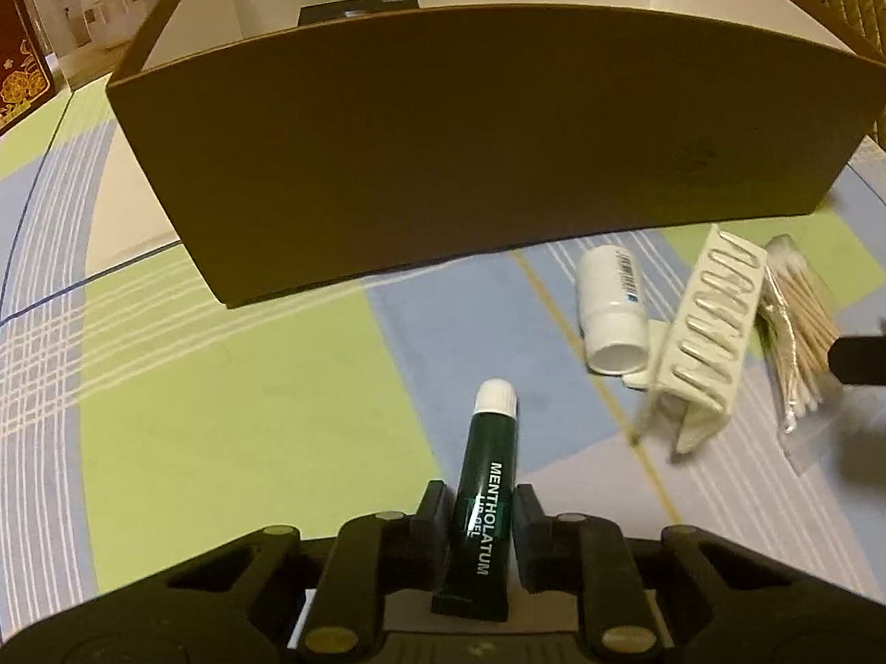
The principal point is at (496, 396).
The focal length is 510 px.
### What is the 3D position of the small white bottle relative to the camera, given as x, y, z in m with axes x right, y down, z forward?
(0.049, -0.023, 0.184)

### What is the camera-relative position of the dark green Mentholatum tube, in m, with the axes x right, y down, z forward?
(0.002, 0.032, 0.151)

